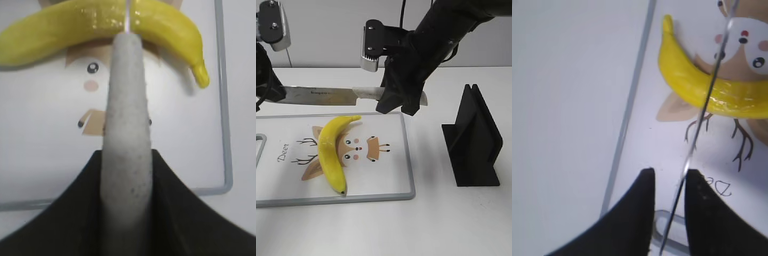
The move that takes the tool tip to the plastic banana at <731, 91>, in its own frame, is 5.6cm to the right, 1.5cm up and 12.3cm forward.
Depth aside, aligning with the knife at <705, 101> needs a move of 3.5cm to the right and 0.5cm up.
The remaining forward travel before the fingers are even with the knife at <705, 101> is 12.7cm.
